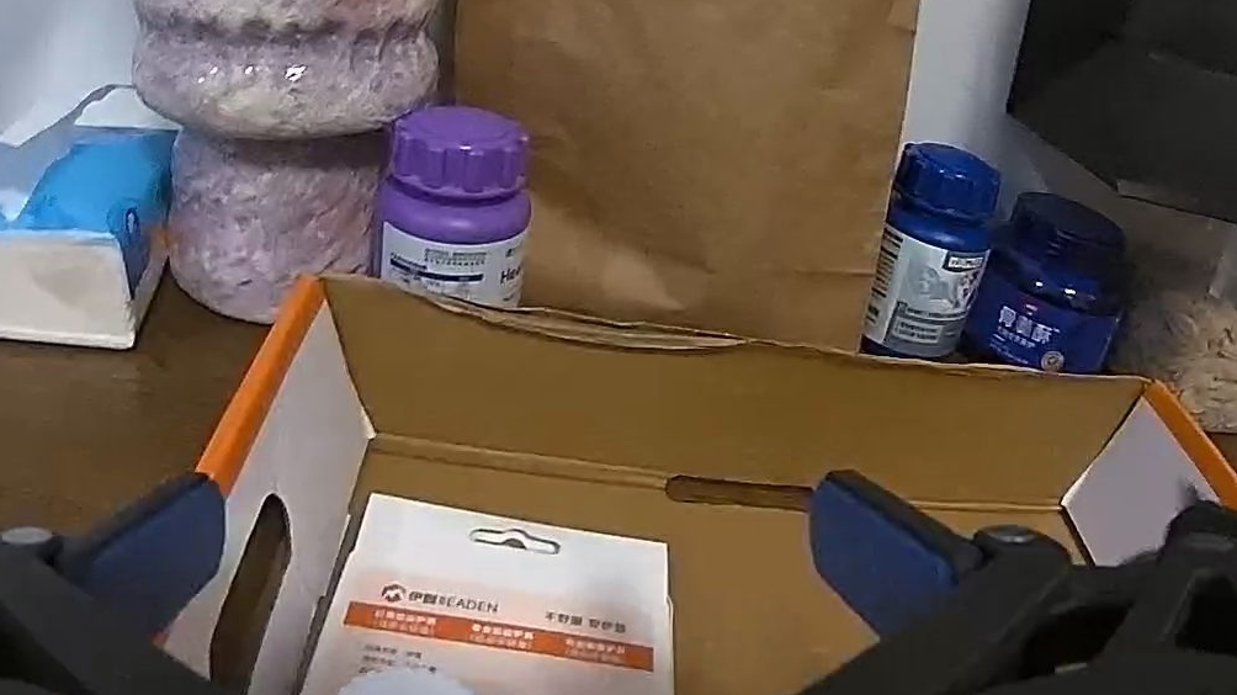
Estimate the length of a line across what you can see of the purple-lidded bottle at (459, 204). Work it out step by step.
Real size ≈ 5.9 cm
Edges: (379, 195), (530, 212)
Size in pixels = √((530 - 379)² + (212 - 195)²) = 152 px
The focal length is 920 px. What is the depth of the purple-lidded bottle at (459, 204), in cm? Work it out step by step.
Distance = focal length × real size / size in pixels = 920 × 5.9 / 152 = 35.7 cm
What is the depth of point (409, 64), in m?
0.36
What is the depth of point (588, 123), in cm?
38.8
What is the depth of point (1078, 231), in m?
0.40
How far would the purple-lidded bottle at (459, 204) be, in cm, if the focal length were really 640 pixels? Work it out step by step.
Distance = focal length × real size / size in pixels = 640 × 5.9 / 152 = 24.8 cm
